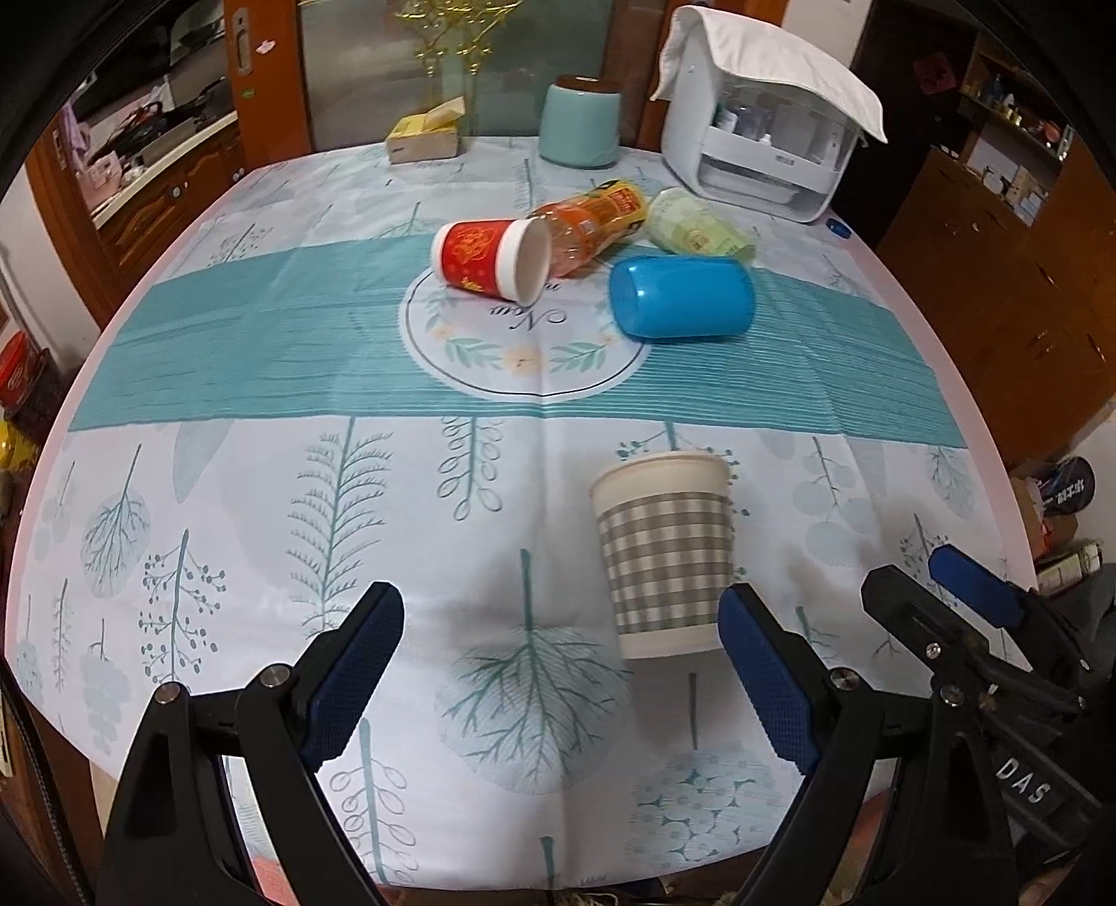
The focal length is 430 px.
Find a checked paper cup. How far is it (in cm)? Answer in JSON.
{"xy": [663, 551], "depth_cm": 17.0}
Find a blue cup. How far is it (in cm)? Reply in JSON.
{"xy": [681, 297], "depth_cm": 27.6}
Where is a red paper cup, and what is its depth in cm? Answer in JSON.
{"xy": [489, 256], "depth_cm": 27.0}
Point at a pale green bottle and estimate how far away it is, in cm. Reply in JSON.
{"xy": [695, 224], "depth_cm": 33.2}
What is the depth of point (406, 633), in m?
0.195
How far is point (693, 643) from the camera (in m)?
0.156
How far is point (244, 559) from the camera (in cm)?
19.8
